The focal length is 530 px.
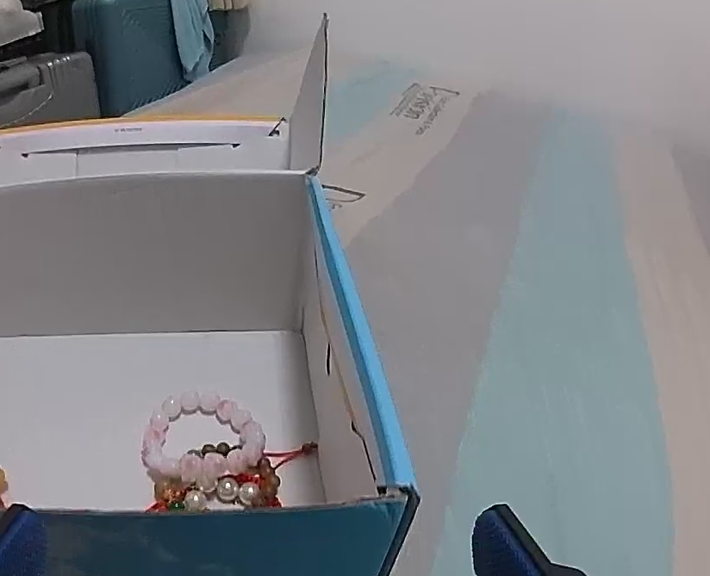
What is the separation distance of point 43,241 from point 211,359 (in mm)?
138

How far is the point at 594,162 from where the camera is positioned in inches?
35.33

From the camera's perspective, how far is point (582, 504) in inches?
10.68

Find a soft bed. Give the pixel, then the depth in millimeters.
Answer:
(552, 407), 340 millimeters

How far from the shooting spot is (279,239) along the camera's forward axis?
33.5 cm

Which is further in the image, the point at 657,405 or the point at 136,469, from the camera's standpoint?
the point at 657,405

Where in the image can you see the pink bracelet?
(203, 437)

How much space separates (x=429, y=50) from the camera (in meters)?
1.18

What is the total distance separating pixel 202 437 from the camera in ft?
0.93

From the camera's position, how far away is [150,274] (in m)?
0.33

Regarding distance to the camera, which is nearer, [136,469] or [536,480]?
[136,469]

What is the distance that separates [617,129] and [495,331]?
0.89 metres

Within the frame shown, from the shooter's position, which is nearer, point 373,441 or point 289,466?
point 373,441

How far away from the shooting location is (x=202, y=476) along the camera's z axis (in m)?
0.25

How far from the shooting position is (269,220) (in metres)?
0.33

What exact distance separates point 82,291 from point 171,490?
16.0cm

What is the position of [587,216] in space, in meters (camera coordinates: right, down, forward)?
(0.315, -0.104, 0.669)

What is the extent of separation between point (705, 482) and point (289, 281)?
323 mm

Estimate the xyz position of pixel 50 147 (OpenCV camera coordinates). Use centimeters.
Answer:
(-31.3, -16.1, 48.5)
